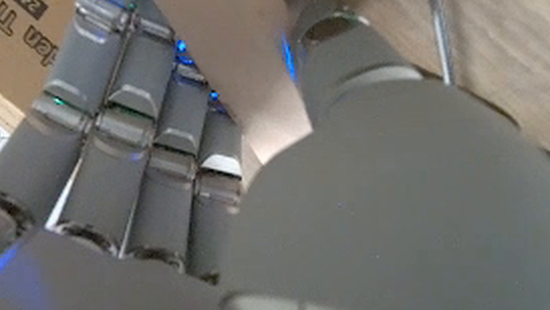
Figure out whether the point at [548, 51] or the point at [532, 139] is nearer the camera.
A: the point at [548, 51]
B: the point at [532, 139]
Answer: A: the point at [548, 51]
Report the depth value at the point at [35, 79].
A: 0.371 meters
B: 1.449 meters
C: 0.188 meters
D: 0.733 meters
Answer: C: 0.188 meters
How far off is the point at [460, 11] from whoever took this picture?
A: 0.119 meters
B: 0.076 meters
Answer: A: 0.119 meters
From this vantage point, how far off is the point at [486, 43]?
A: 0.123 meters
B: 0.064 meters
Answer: A: 0.123 meters
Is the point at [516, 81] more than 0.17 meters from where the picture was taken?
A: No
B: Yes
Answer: A: No
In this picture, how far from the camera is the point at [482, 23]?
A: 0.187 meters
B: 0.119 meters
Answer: B: 0.119 meters
